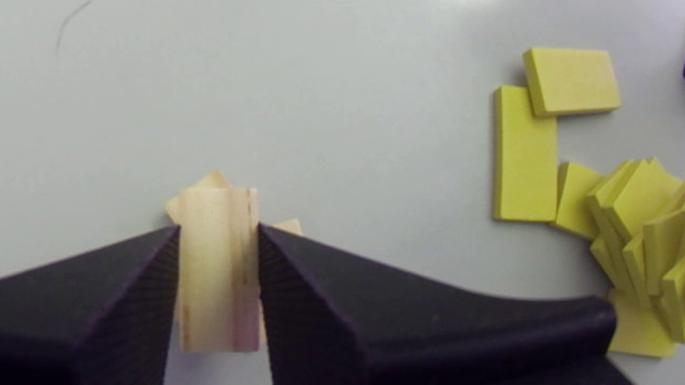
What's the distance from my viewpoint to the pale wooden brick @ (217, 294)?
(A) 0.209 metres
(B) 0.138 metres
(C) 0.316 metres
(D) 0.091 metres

B

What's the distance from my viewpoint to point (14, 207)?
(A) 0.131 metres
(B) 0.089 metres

A

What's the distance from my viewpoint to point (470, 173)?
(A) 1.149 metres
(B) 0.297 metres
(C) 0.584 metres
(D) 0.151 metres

D

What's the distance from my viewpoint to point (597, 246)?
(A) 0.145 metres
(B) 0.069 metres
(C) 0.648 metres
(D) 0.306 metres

A

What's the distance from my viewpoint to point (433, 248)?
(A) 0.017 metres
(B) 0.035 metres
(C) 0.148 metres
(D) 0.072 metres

C

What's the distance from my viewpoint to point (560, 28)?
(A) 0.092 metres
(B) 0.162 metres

B

